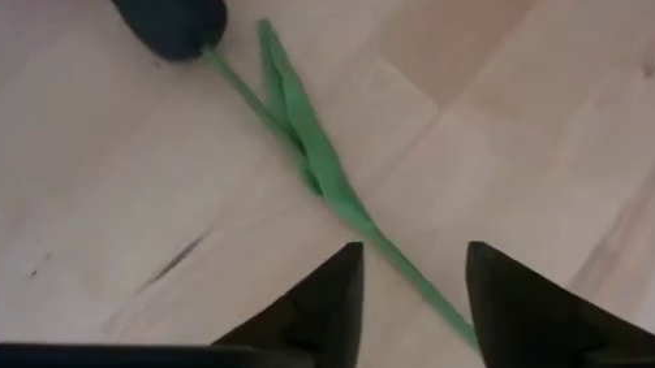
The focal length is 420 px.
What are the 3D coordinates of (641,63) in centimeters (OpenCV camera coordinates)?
(15.7, -6.1, 19.7)

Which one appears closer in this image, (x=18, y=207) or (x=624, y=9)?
(x=18, y=207)

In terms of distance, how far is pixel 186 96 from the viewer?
0.19 meters

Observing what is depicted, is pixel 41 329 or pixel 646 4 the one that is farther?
pixel 646 4

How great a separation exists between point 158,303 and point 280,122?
9.0cm

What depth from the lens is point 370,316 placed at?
0.591 feet

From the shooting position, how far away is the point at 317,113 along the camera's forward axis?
7.37 inches

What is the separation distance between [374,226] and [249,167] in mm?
60

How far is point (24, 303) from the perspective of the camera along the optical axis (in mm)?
175

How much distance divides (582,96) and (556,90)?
14 mm

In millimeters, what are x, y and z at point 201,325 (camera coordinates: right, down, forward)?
(-51, 58, 177)

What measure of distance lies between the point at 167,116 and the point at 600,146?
20.0cm

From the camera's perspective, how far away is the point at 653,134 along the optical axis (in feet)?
0.64

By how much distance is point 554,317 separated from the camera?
0.202 ft

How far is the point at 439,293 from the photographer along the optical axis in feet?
0.60

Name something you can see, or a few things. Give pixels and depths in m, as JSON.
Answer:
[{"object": "dark tulip", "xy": [162, 3], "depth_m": 0.162}]

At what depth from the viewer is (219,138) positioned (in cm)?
18.5
